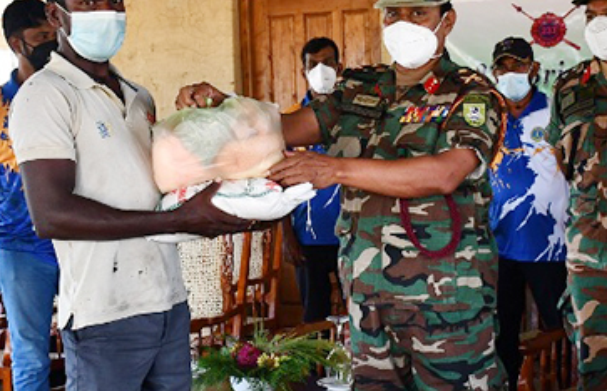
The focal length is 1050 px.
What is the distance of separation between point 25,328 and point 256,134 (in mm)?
1821

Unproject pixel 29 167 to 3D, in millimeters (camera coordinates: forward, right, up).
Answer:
(2315, -606, 61)

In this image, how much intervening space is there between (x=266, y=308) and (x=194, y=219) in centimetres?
287

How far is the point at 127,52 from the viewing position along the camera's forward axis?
24.2ft

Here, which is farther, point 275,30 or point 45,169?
point 275,30

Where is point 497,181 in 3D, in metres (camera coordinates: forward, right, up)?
(4.67, 0.87, 0.06)

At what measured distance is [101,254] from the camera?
94.7 inches

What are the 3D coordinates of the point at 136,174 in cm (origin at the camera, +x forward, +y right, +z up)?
(245, -39, 5)

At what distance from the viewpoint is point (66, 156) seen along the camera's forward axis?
2.33 meters

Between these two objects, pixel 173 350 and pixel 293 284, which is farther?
pixel 293 284

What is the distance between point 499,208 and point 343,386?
1.44 meters

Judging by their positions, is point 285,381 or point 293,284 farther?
point 293,284

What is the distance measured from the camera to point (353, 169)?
263 cm

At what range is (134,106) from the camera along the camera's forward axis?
2.60 metres

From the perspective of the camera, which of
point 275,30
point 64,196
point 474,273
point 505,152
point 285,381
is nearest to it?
point 64,196

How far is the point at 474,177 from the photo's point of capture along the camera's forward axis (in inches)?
109

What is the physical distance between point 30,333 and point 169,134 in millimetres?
1757

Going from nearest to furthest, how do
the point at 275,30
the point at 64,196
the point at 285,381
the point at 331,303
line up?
the point at 64,196 < the point at 285,381 < the point at 331,303 < the point at 275,30

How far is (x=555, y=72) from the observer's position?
5.77m

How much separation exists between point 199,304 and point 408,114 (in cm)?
236

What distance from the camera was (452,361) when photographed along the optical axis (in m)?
2.75

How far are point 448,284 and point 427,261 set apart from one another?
0.27ft

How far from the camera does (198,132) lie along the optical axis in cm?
242
